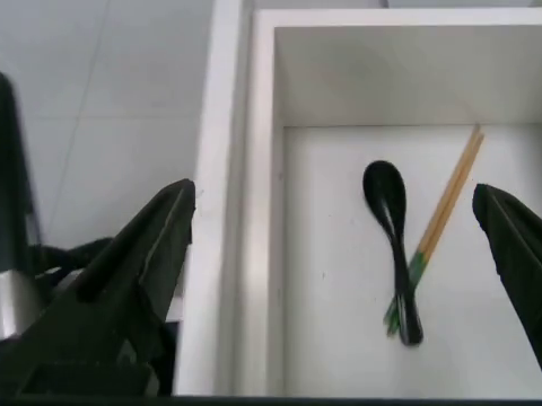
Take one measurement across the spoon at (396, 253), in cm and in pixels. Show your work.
Physical size ~ 15.7 cm
Endpoints: (378, 162), (415, 344)
Size in the image = sqrt((415 - 378)**2 + (344 - 162)**2) = 186 px
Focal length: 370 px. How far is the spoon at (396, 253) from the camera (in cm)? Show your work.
Depth = focal length * physical size / size in the image = 370 * 15.7 / 186 = 31.2 cm
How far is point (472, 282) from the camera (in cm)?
32.1
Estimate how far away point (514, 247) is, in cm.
10.1
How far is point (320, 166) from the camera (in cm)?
36.9
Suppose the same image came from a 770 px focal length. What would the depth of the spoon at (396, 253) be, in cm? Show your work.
Depth = focal length * physical size / size in the image = 770 * 15.7 / 186 = 65.0 cm
